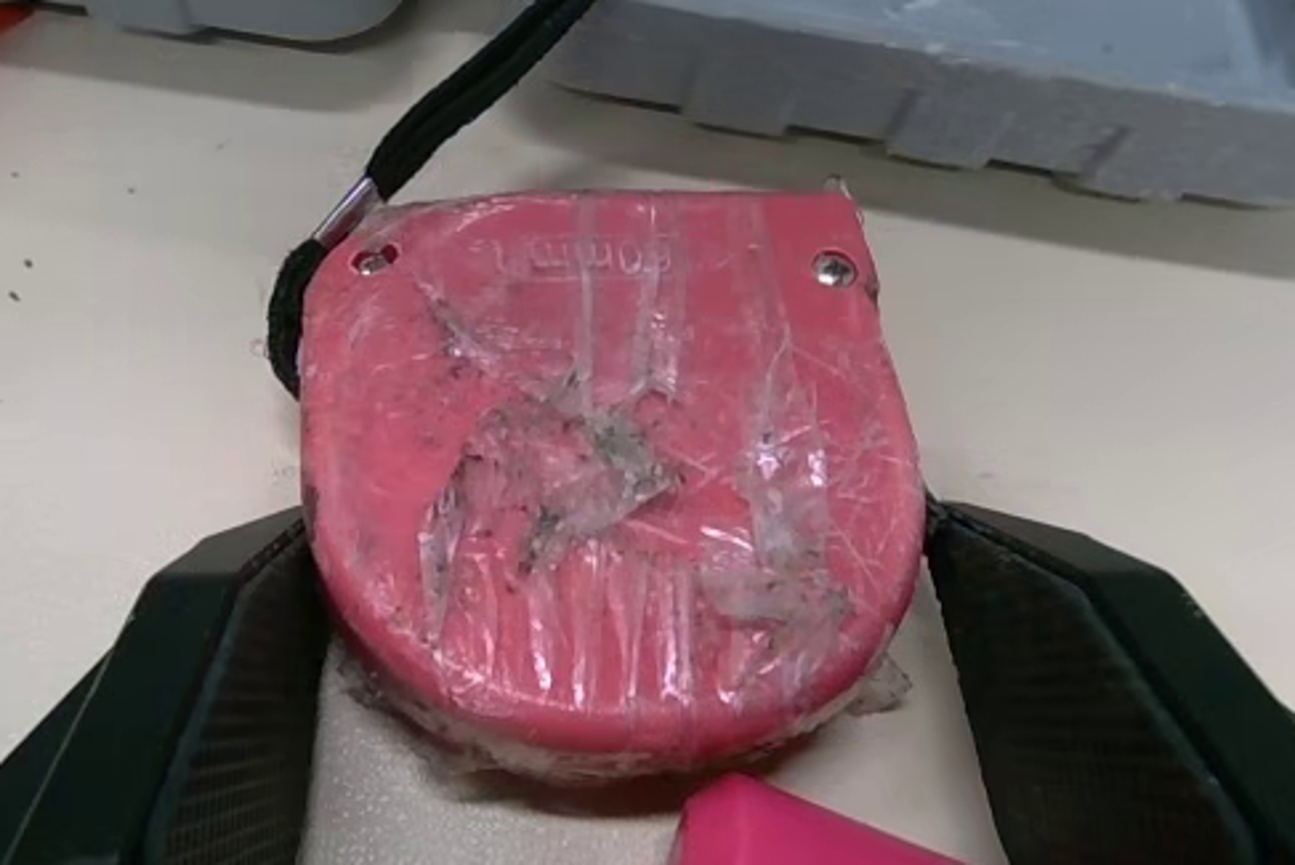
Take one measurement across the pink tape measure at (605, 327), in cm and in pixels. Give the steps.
True span: about 5.5 cm
Edges: (303, 421), (864, 247)
Apparent span = sqrt((864 - 303)^2 + (421 - 247)^2) = 587 px
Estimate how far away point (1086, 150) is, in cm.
11.9
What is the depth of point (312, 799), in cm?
9.1
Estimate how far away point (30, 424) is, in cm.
10.3
